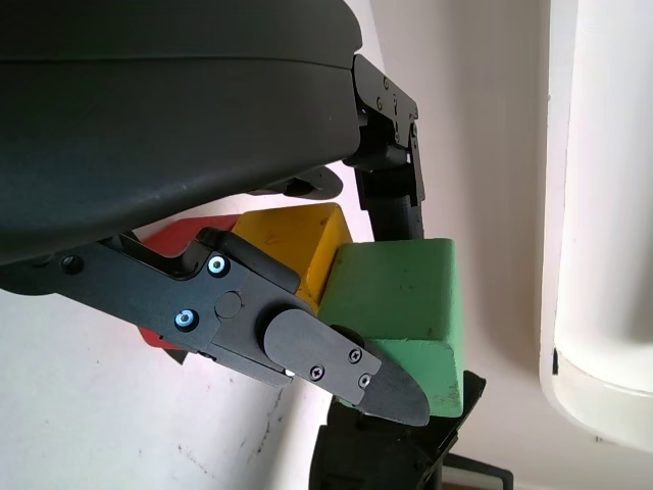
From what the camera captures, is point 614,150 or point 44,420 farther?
point 614,150

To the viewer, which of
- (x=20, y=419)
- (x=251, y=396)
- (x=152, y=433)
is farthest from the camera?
(x=251, y=396)

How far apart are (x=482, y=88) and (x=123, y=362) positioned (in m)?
0.549

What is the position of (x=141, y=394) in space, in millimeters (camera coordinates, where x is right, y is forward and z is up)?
(-86, 186, -72)

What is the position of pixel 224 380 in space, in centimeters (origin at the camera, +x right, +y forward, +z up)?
(-6.2, 24.3, -8.4)

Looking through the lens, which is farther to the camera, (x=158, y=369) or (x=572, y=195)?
(x=572, y=195)

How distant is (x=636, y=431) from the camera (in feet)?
3.312

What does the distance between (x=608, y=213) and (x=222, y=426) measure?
2.207ft

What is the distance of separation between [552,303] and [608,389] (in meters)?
0.540

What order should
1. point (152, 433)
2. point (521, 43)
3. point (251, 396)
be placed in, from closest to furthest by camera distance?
point (152, 433) → point (251, 396) → point (521, 43)

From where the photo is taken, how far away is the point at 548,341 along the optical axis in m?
0.758

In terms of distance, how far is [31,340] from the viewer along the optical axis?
0.140 metres

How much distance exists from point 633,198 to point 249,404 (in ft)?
2.141

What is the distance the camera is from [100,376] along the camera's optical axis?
0.543ft

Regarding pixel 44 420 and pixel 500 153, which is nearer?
pixel 44 420

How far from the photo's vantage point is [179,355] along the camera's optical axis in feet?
0.680

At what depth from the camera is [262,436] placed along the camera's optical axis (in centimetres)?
28.5

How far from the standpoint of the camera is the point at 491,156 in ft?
2.017

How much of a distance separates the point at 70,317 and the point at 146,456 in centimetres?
8.2

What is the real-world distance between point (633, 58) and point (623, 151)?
134mm

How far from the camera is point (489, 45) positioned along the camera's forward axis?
0.510 meters

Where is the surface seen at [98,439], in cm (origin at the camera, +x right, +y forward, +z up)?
(-9.5, 16.5, -8.2)

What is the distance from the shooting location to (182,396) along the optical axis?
210mm
